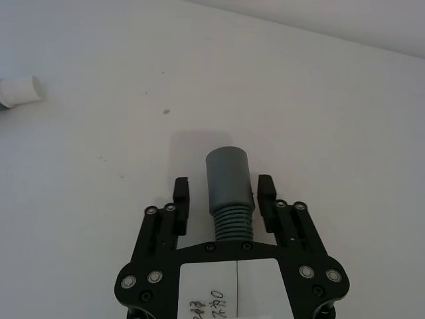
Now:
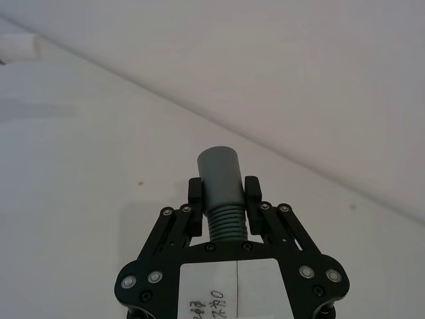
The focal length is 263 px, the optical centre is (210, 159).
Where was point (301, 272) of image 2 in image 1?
on the gripper
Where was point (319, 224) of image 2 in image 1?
[418, 137]
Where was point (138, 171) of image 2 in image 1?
[154, 100]
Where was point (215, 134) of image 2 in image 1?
[249, 34]
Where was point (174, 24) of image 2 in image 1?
out of view
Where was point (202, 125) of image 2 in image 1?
[230, 25]
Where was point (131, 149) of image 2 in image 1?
[140, 73]
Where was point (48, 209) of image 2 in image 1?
[52, 164]
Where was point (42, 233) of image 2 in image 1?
[52, 195]
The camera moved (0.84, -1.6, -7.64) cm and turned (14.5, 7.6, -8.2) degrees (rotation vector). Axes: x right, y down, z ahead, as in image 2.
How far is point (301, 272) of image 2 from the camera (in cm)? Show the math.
Match in image 1: it moves with the camera, so can't triangulate
Depth by eye ≈ 10.6 cm
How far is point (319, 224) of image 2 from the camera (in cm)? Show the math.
Match in image 1: (418, 137)
Lens distortion: small
Corrected for the turn = (418, 137) rotated by (-14.5, -7.6, 8.2) degrees = (367, 229)
Shift in x = 367 − 319 = 48 px
Pixels from centre = 367 − 210 = 157 px
Depth = (focal length × move right − pixels from centre × move ahead) ÷ shift = (263 × 0.84 − 157 × (-7.64)) ÷ 48 = (220.92 − (-1199.48)) ÷ 48 = 1420.4 ÷ 48 = 29.6 cm
